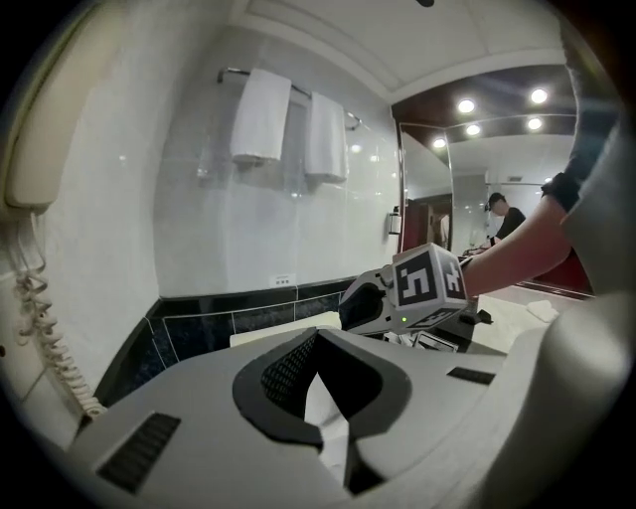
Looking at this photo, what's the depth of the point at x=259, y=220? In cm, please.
45.4 cm
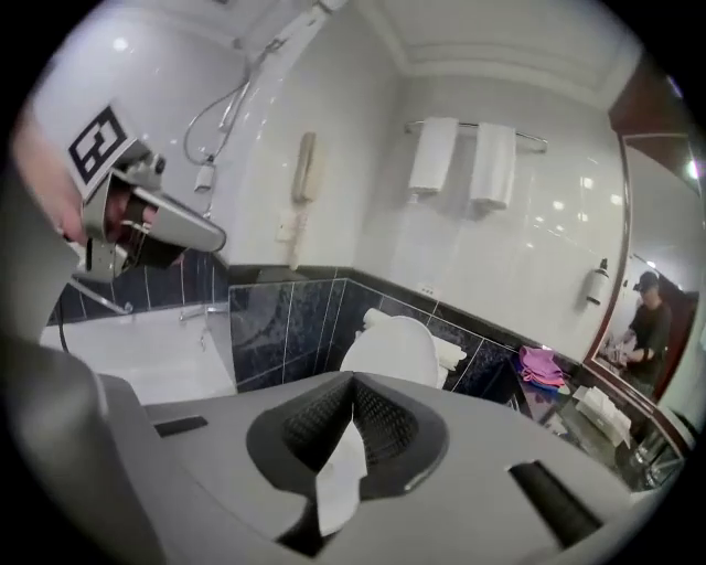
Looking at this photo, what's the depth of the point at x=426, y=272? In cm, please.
64.5 cm
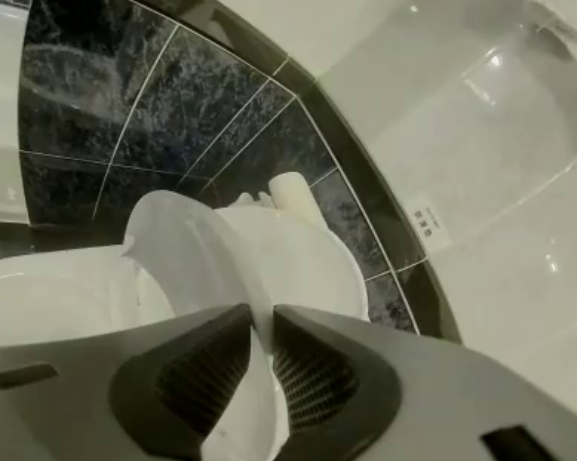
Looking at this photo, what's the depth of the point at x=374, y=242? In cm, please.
42.2 cm
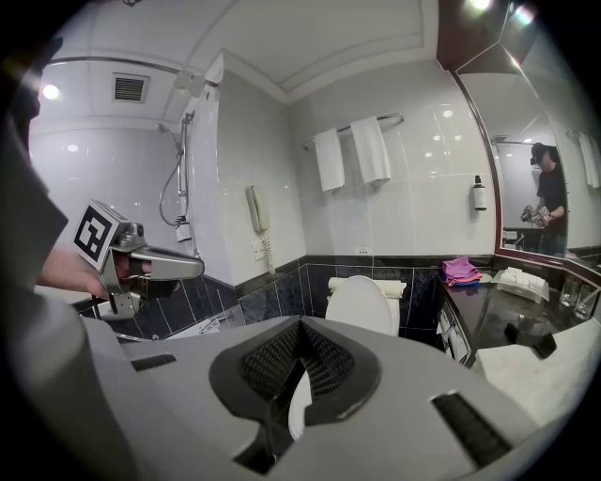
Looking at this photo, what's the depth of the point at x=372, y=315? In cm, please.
59.9 cm
